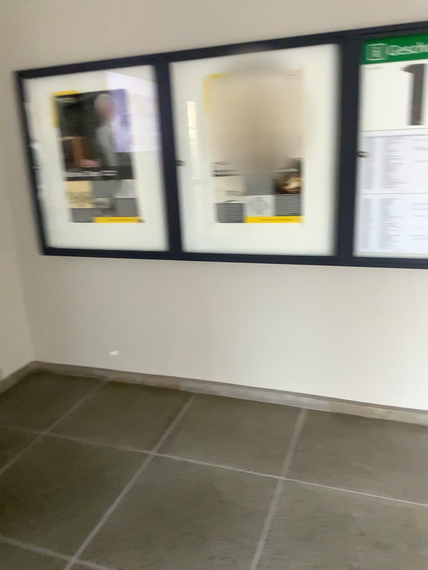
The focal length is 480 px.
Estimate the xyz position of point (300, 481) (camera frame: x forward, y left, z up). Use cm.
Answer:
(220, -41, -94)

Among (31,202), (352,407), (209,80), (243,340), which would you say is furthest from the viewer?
(31,202)

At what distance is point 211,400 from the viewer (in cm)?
293

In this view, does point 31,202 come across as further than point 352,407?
Yes

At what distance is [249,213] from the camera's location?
2.66 m

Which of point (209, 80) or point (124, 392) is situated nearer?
point (209, 80)

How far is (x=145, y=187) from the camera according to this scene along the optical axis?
2.85 metres

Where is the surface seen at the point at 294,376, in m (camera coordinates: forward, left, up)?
(2.85, -0.49, -0.59)

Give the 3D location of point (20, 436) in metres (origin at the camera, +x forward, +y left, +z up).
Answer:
(2.65, 1.08, -0.88)

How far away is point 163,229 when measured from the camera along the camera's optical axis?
286 centimetres

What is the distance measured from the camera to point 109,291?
316cm

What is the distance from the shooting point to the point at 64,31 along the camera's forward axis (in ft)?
8.91

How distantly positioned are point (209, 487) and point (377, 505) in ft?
2.40

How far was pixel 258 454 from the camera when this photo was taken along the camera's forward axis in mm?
2408

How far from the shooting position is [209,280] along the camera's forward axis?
288cm

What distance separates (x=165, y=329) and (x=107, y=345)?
480mm

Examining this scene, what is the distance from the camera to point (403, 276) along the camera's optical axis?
248 centimetres

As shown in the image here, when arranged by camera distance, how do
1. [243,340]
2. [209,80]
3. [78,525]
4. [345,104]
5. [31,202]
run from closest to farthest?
[78,525] < [345,104] < [209,80] < [243,340] < [31,202]

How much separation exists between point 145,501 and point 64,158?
2.03 m

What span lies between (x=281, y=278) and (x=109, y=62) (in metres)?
1.58

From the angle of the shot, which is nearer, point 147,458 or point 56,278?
point 147,458

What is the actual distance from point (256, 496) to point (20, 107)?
263 centimetres

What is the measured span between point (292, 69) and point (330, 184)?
24.0 inches
